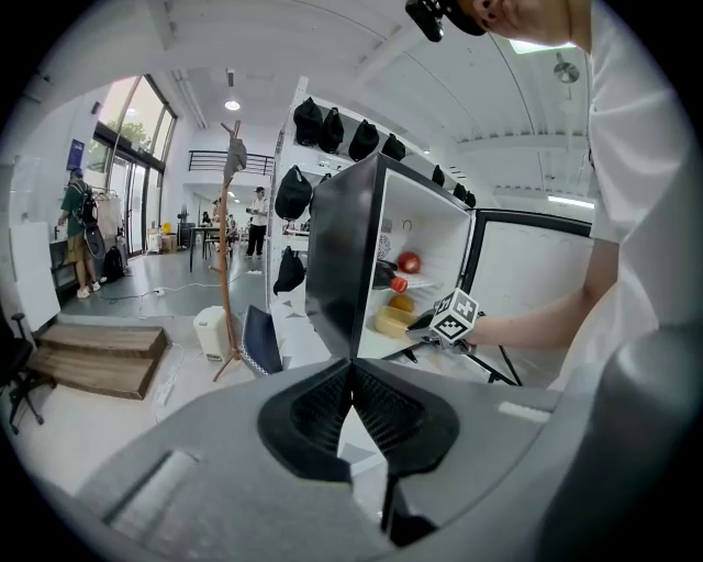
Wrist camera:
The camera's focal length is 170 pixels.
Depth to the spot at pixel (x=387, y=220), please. I'd estimate 54.6 centimetres.
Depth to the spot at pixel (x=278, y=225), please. I'd estimate 78.2 centimetres.
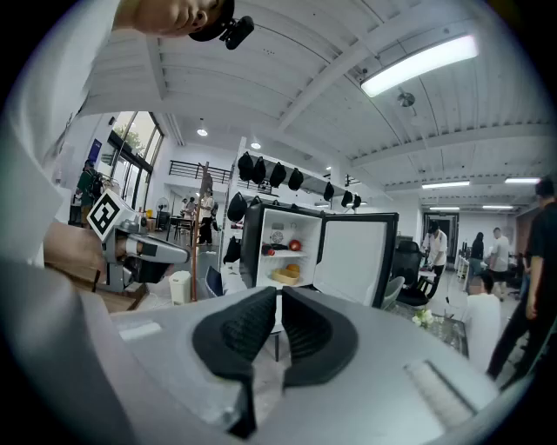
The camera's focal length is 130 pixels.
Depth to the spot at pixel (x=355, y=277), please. I'd estimate 50.9 centimetres.
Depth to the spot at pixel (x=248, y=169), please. I'd estimate 115.3 centimetres.
